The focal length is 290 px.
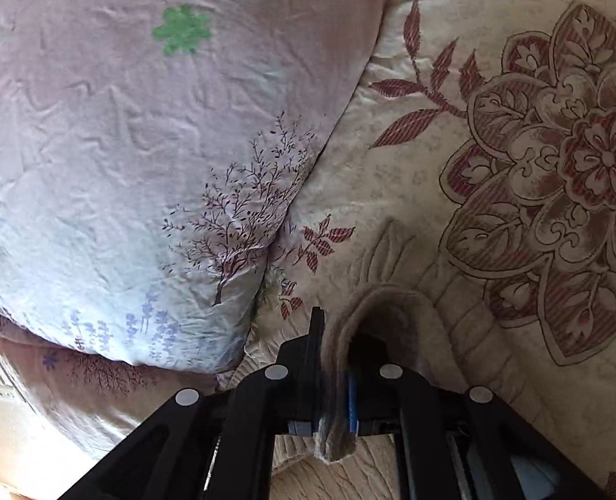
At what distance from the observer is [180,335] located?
0.699ft

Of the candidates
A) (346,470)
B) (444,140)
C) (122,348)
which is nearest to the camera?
(444,140)

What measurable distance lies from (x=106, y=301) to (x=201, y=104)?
0.138m

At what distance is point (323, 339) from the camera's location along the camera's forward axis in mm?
94

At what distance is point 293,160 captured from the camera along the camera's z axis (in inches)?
6.52

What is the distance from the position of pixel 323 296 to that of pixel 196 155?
0.348 feet

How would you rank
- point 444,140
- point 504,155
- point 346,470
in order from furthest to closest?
1. point 346,470
2. point 444,140
3. point 504,155

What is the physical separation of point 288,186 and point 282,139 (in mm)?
40

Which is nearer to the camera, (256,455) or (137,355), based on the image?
(256,455)

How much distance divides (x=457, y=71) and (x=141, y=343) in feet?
0.939

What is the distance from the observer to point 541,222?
7.9cm

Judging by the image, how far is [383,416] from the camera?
65 mm

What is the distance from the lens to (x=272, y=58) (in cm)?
11.1

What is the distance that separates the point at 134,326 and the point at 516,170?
247mm

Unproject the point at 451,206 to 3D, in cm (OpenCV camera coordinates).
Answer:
(6.0, -1.8, 11.1)

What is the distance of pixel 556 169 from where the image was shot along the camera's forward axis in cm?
7.3

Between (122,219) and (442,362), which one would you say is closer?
(442,362)

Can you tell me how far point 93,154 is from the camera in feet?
0.321

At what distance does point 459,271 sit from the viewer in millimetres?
106

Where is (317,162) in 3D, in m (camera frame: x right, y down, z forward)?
(0.006, -0.058, 0.186)

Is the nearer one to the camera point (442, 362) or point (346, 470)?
point (442, 362)

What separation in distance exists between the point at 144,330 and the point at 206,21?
8.04 inches

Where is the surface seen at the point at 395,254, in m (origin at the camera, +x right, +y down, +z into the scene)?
(0.038, 0.002, 0.123)
